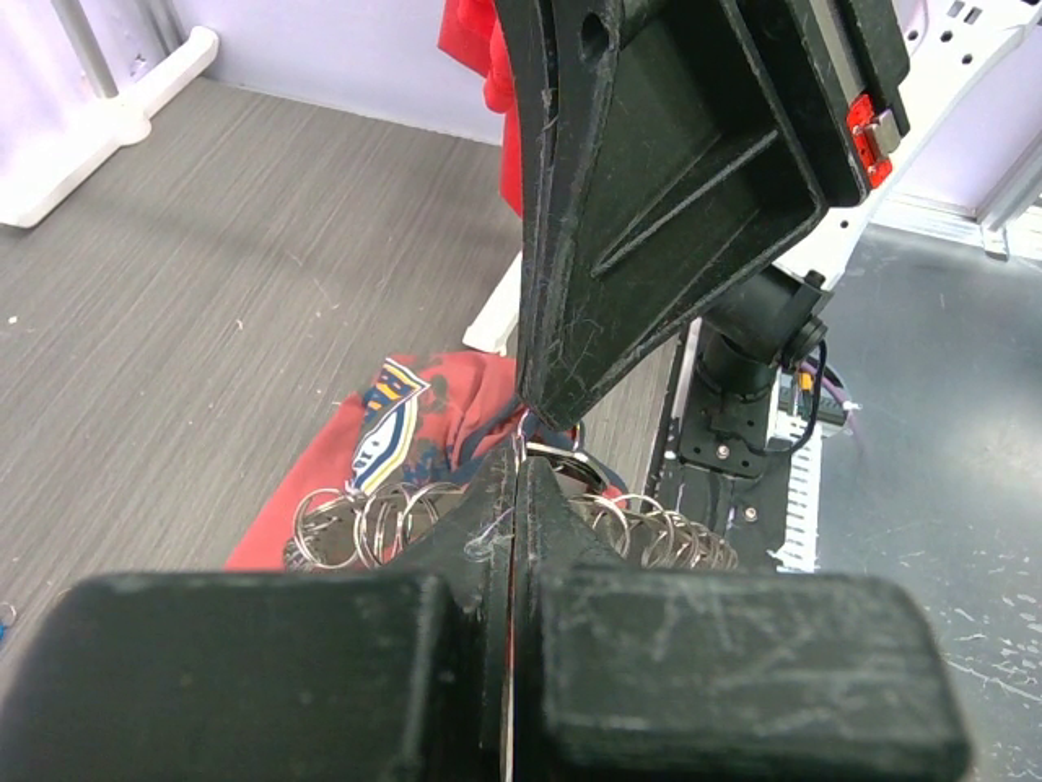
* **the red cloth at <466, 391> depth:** 51.4 centimeters
